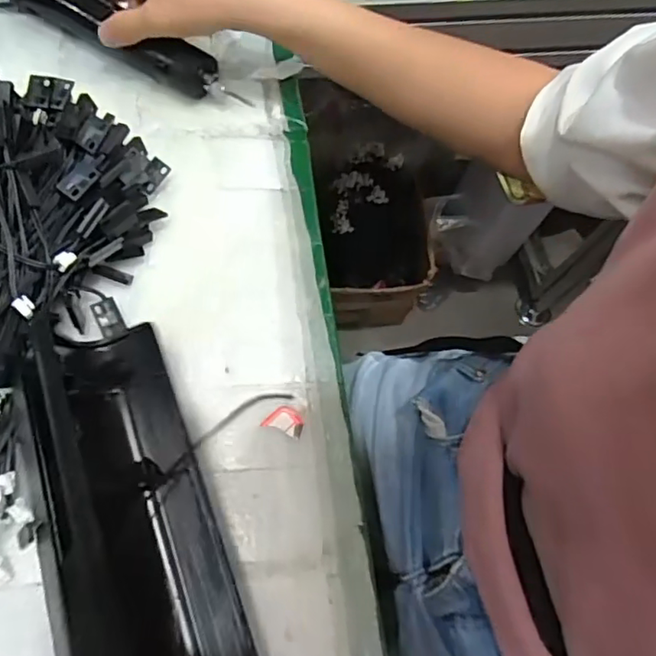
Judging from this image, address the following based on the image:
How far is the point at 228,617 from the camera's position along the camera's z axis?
25.9cm

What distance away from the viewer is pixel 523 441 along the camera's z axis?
33.9cm

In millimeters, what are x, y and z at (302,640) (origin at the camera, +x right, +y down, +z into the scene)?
(-15, 140, 285)

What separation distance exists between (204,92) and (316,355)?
20.2 cm

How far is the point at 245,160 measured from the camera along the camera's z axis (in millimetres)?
382

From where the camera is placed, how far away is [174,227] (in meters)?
0.355

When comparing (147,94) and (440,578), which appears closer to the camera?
(147,94)

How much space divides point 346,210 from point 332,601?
85.9 centimetres

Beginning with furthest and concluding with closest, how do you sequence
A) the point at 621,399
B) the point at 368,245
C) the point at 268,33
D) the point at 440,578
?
1. the point at 368,245
2. the point at 440,578
3. the point at 268,33
4. the point at 621,399

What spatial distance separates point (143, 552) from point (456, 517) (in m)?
0.253

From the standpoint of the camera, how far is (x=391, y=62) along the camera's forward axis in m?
0.367

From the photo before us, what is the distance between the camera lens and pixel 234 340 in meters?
0.333

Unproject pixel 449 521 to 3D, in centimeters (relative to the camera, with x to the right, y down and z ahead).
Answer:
(8.2, 13.3, 44.4)

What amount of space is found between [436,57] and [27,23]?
31.1cm

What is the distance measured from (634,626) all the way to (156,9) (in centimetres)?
40.2

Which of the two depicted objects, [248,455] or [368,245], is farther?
[368,245]

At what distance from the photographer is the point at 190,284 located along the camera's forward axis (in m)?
0.344

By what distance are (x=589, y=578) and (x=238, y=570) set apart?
0.160 m

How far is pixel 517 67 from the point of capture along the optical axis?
38.3 cm

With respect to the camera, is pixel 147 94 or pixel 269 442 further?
pixel 147 94

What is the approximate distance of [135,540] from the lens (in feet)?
0.832

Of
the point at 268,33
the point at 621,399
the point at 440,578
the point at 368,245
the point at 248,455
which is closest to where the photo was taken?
the point at 621,399

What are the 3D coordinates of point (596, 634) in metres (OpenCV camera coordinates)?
(0.117, 0.134, 0.295)
